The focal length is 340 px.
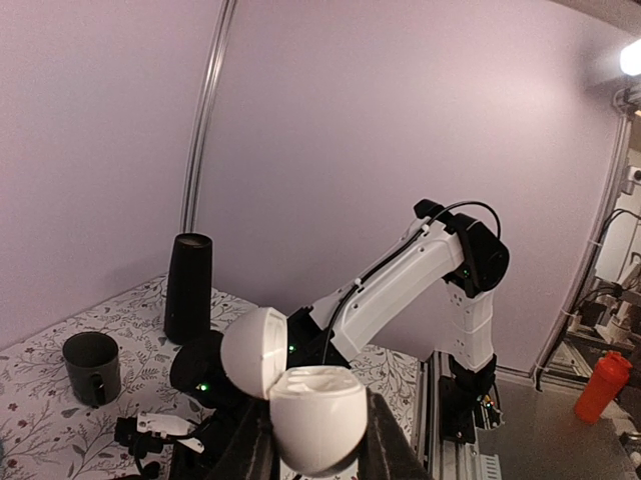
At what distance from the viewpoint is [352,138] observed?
0.76 metres

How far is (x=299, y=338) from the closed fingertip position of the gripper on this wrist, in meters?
0.26

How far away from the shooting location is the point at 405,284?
353 mm

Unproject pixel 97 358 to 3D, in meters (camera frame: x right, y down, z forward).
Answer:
(-0.356, 0.199, 0.451)

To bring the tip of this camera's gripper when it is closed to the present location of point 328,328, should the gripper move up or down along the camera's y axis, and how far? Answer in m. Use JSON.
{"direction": "down", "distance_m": 0.041}

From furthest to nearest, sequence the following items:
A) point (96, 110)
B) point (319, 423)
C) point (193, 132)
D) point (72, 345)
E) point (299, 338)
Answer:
1. point (193, 132)
2. point (96, 110)
3. point (72, 345)
4. point (299, 338)
5. point (319, 423)

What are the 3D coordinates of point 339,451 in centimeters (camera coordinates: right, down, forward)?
(0.5, 4.9, 6.7)

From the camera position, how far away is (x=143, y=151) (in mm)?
691

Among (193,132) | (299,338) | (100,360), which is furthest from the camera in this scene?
(193,132)

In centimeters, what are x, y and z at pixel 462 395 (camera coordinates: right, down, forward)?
(27.1, 29.9, 55.3)

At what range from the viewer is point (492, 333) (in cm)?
74.2

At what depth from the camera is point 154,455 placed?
1.192 ft

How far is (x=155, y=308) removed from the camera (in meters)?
0.72

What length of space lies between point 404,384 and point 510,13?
86.8 cm

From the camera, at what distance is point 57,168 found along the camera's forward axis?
0.48 meters

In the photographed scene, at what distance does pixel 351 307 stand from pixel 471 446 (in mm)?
408

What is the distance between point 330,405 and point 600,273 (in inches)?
33.61

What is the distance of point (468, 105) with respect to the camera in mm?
666

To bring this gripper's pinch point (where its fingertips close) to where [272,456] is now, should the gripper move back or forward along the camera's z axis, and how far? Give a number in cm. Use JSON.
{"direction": "back", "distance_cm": 2.2}

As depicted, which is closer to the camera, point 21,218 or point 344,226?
point 21,218

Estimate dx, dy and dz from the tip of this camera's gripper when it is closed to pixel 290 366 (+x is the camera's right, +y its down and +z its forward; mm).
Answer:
(-26, 76, 222)

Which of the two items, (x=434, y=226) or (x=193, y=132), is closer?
(x=434, y=226)

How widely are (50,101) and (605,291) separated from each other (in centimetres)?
121.3

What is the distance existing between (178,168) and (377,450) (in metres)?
0.88

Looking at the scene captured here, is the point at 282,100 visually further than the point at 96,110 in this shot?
Yes

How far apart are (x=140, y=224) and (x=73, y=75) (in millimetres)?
394

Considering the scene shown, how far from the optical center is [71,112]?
1.554 feet
